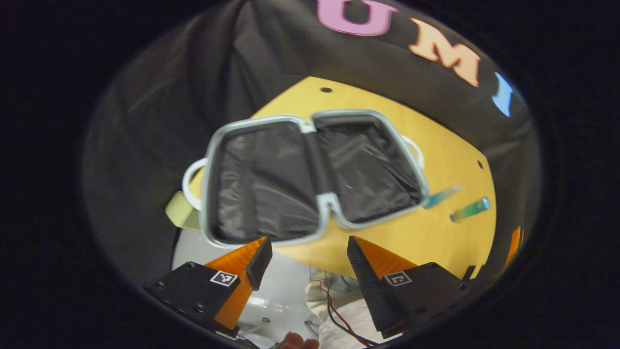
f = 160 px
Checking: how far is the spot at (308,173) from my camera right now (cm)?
Somewhere near 28.6 cm.
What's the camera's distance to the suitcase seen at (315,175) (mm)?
It's 272 mm away.
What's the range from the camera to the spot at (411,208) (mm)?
254 mm or so.
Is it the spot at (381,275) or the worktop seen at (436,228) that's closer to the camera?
It's the spot at (381,275).
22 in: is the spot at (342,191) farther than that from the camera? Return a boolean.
False
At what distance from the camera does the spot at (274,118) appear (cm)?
The camera is 34.0 cm from the spot at (274,118).
